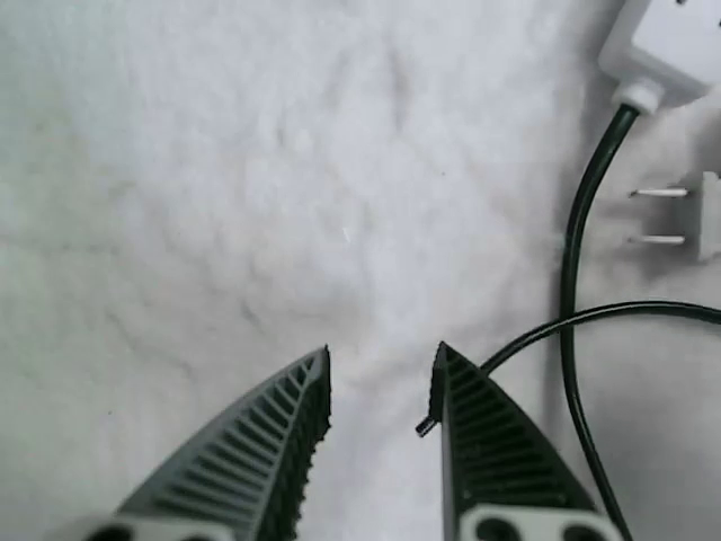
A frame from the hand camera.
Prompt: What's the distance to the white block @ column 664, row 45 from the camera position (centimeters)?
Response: 12.6 cm

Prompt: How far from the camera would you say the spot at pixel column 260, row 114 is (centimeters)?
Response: 15.4 cm

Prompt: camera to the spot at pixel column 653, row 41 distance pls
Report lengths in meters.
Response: 0.126 m

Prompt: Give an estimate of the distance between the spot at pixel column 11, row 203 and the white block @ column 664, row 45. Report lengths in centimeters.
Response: 19.1 cm

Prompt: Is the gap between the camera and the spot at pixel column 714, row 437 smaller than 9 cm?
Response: nope

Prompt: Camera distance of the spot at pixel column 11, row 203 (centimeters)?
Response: 16.0 cm

